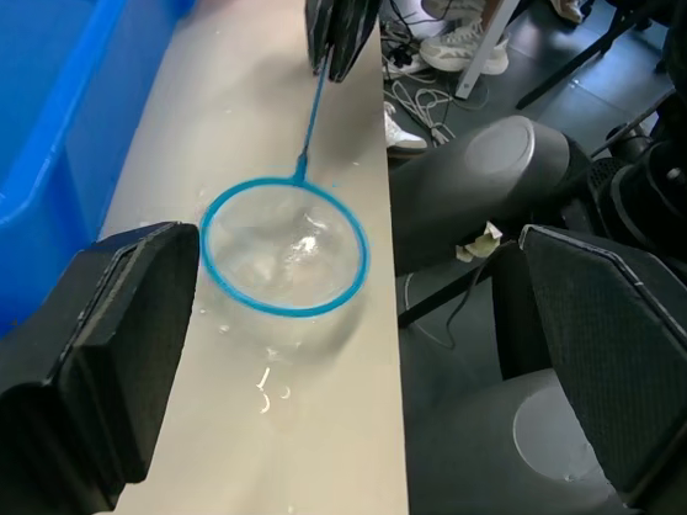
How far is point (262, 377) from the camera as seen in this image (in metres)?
0.21

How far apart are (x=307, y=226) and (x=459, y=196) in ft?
0.83

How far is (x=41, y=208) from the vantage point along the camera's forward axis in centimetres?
15.4

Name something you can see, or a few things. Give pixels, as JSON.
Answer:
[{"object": "hoop", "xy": [285, 247]}]

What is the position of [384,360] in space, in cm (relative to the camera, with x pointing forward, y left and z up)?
(23.2, -1.9, -5.0)

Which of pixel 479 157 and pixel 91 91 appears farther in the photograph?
pixel 479 157

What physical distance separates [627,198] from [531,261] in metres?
0.31

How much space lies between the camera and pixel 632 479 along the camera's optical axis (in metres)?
0.07

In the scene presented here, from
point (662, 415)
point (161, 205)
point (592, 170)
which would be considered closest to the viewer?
point (662, 415)

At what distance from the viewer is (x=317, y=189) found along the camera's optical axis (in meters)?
0.26

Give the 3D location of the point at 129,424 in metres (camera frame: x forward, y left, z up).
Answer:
(0.064, 0.029, -0.023)

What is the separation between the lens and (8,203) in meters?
0.14

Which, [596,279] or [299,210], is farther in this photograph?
[299,210]

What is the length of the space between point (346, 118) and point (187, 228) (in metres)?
0.24

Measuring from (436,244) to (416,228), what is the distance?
0.03m

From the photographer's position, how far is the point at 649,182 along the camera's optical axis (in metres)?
0.34

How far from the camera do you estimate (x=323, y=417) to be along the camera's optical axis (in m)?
0.21

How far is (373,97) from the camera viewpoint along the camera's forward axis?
33.9 cm
